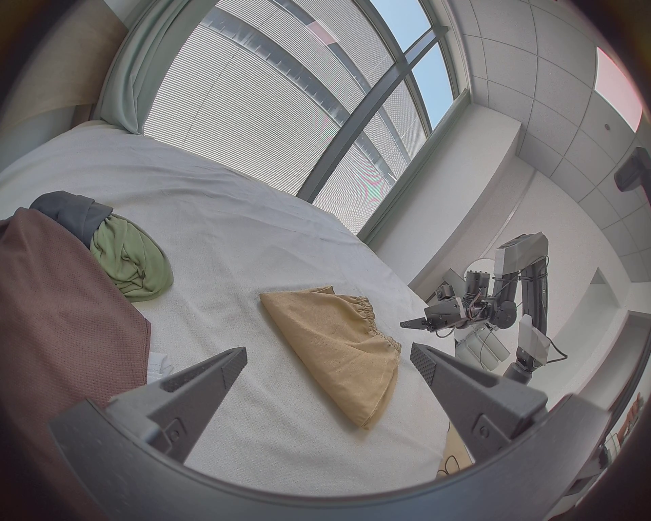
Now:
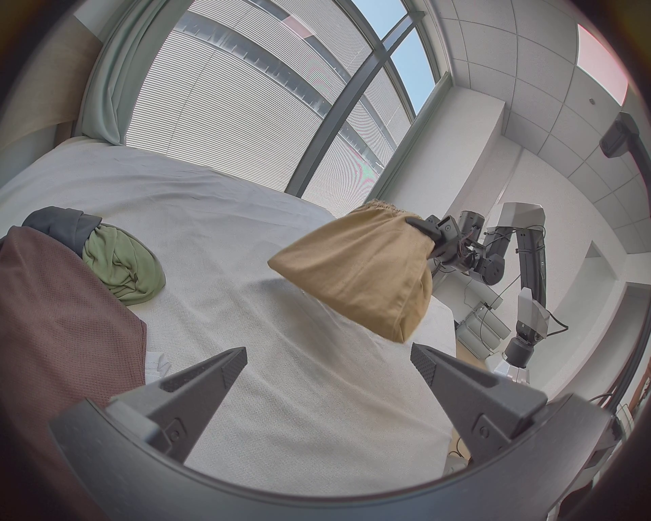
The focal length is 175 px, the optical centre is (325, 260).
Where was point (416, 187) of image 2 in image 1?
[427, 202]
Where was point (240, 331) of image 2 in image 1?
[245, 337]
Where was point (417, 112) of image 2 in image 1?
[434, 127]
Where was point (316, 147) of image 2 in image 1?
[331, 154]
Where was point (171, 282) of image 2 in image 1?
[179, 281]
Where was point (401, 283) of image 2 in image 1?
moved
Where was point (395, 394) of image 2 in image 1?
[391, 412]
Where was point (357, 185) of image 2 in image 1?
[368, 195]
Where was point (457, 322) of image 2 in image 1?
[457, 340]
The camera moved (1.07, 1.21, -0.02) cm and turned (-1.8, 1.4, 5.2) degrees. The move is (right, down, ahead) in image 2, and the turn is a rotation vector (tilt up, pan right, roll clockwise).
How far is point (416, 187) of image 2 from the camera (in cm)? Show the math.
Match in image 1: (427, 202)
Lens distortion: too large to triangulate
Depth by eye ~ 189.9 cm
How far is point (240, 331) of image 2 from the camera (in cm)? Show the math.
Match in image 1: (245, 337)
Lens distortion: too large to triangulate
Depth by eye ~ 21.8 cm
